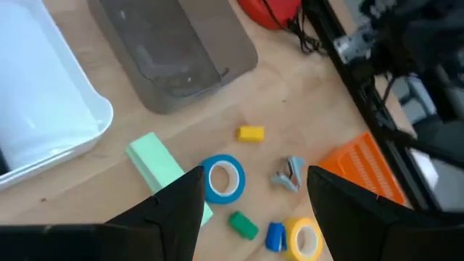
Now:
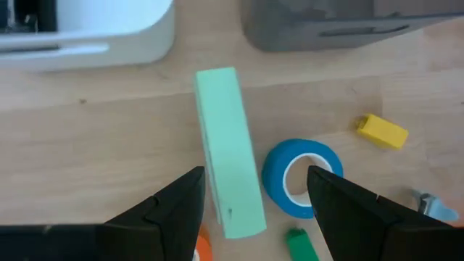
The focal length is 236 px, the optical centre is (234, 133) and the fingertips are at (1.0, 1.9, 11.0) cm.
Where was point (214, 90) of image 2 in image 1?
[147, 149]
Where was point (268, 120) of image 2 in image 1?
[186, 154]
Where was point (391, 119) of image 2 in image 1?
[254, 124]
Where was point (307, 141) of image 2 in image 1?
[213, 156]
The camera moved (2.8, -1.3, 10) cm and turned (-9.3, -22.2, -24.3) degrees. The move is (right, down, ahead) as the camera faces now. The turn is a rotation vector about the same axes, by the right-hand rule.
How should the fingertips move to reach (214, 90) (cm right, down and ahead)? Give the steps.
Same point in image 1: (147, 149)
Lens distortion: small
Without the rotation = (147, 149) rotated by (9.3, 22.2, 24.3) degrees = (248, 95)
Disparity in x = 248 − 214 = 34 px
Pixels from centre = 248 − 234 = 14 px
Depth = (focal length × move right − pixels from centre × move ahead) ÷ disparity = (236 × 2.8 − 14 × 10) ÷ 34 = (660.8 − 140) ÷ 34 = 520.8 ÷ 34 = 15.3 cm
Right of the camera = (x − centre x) × depth ÷ focal length = (214 − 234) × 15.3 ÷ 236 = -1.3 cm
Down from the camera = (y − centre y) × depth ÷ focal length = (90 − 133) × 15.3 ÷ 236 = -2.8 cm
Offset = (right, down, depth) − fingertips = (-1.3, -2.8, 15.3) − (1.0, 1.9, 11.0) = (-2.3, -4.7, 4.3) cm
Would the fingertips close on that exact spot? no
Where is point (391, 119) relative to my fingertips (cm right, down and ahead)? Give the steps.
Same point in image 1: (254, 124)
Lens distortion: small, but the point shifts too little to triangulate reliably
Depth by eye ≈ 21.8 cm
Right of the camera ≈ 14.8 cm
Down from the camera ≈ -1.2 cm
Offset = (right, down, depth) − fingertips = (14.8, -1.2, 21.8) − (1.0, 1.9, 11.0) = (13.8, -3.1, 10.8) cm
Would the fingertips close on that exact spot? no
